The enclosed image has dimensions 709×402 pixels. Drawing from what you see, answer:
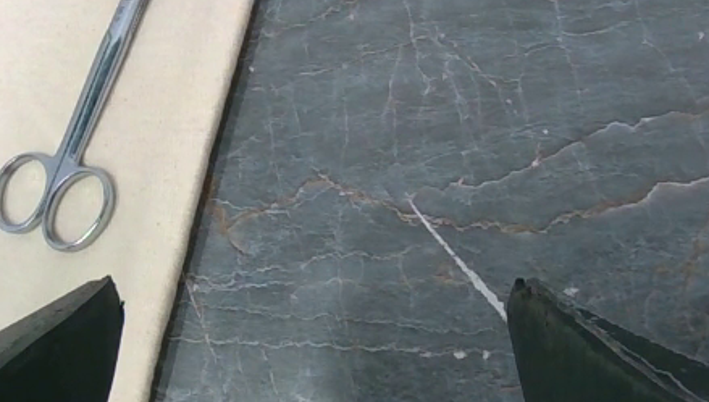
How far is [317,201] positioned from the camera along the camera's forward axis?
0.224 meters

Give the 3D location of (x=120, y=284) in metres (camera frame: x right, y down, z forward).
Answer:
(-0.079, 0.028, 0.230)

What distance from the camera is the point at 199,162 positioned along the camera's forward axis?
9.23 inches

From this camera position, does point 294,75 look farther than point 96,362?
Yes

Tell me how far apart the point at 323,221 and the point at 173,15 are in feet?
0.337

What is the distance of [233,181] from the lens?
235 millimetres

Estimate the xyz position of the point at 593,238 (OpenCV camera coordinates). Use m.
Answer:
(0.066, 0.010, 0.197)

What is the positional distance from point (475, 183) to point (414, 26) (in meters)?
0.059

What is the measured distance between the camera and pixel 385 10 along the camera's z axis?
0.783ft

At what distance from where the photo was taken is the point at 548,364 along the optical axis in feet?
0.412

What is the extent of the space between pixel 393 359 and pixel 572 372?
9.3cm

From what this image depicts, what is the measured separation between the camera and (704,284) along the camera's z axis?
18.6cm

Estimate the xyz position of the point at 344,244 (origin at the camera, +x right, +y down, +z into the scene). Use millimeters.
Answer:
(-3, 14, 217)

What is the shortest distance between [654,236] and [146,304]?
6.09 inches

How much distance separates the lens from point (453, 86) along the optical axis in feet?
0.732

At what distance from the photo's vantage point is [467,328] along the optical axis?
7.83 inches

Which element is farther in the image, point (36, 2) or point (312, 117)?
point (36, 2)

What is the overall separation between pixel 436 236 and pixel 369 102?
51 millimetres

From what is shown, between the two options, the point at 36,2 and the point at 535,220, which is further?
the point at 36,2

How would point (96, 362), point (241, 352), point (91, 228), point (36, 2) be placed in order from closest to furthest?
point (96, 362) → point (241, 352) → point (91, 228) → point (36, 2)

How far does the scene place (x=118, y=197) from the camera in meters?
0.242

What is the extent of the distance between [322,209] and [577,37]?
0.309 feet

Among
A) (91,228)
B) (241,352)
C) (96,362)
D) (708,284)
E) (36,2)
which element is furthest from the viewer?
(36,2)
